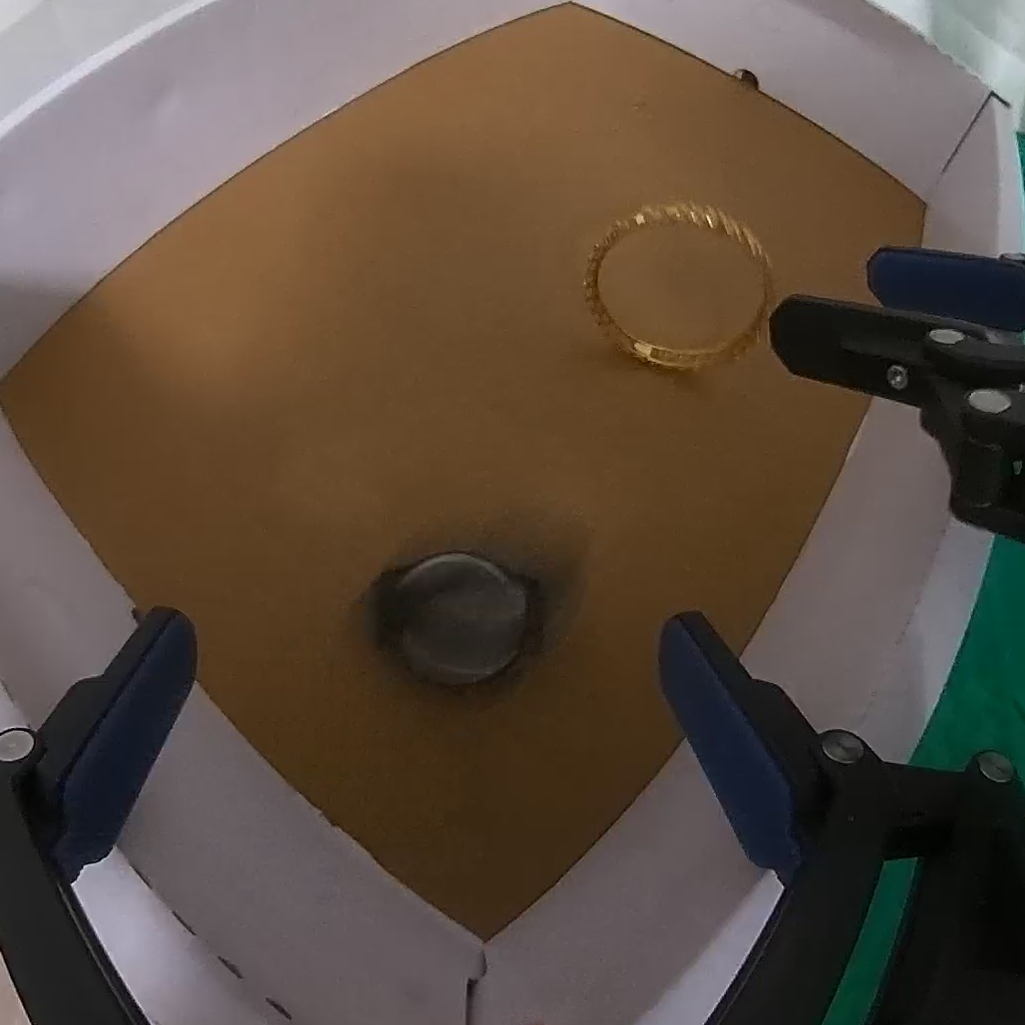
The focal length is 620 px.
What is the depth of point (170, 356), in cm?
21.7
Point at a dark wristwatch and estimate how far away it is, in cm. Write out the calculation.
Position in the image: (458, 618)
Edge pixels: (368, 620), (543, 620)
Size in pixels = 543 - 368 = 175 px
Actual size ~ 5.1 cm
Distance from the camera = focal length * actual size / size in pixels = 620 * 5.1 / 175 = 18.1 cm
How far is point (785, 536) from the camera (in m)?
0.180
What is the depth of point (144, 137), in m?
0.209
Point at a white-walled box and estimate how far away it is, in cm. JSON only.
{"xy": [250, 120], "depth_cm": 24.5}
